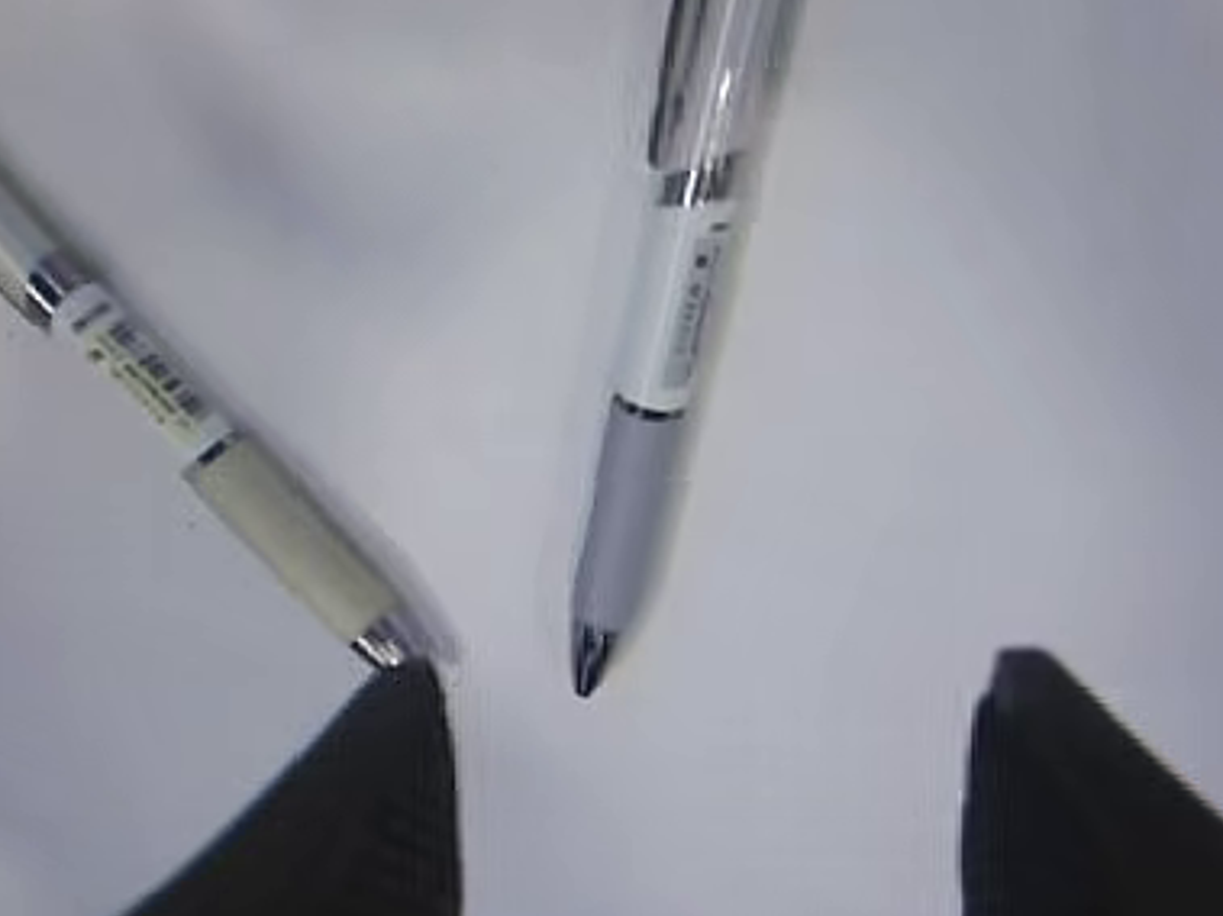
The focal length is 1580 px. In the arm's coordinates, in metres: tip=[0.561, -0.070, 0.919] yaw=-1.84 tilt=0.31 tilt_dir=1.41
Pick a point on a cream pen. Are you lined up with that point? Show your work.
Cream pen: at (117, 362)
Spot straight below the gripper: (943, 188)
Error right in the image ≈ -0.130 m
Error up in the image ≈ -0.040 m
Image right, in the arm's axes = (cos(yaw), sin(yaw)) = (cos(-1.84), sin(-1.84)) = (-0.266, -0.964)
Image up, in the arm's axes = (-sin(yaw), cos(yaw)) = (0.964, -0.266)
Move = error right × image right + error up × image up = -0.130 × (-0.266, -0.964) + (-0.040) × (0.964, -0.266) = (-0.004, 0.136) m
Goal = tip + move = (0.561, -0.070) + (-0.004, 0.136) = (0.557, 0.066) m
Distance to move = √((-0.004)² + 0.136²) = 0.136 m
Lined up (within 0.02 m)? 0.136 ≥ 0.02, so no
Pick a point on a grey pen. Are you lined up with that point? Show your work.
Grey pen: at (692, 282)
Spot straight below the gripper: (943, 188)
Error right in the image ≈ -0.034 m
Error up in the image ≈ -0.015 m
Image right, in the arm's axes = (cos(yaw), sin(yaw)) = (cos(-1.84), sin(-1.84)) = (-0.266, -0.964)
Image up, in the arm's axes = (-sin(yaw), cos(yaw)) = (0.964, -0.266)
Move = error right × image right + error up × image up = -0.034 × (-0.266, -0.964) + (-0.015) × (0.964, -0.266) = (-0.005, 0.037) m
Goal = tip + move = (0.561, -0.070) + (-0.005, 0.037) = (0.556, -0.033) m
Distance to move = √((-0.005)² + 0.037²) = 0.037 m
Lined up (within 0.02 m)? 0.037 ≥ 0.02, so no
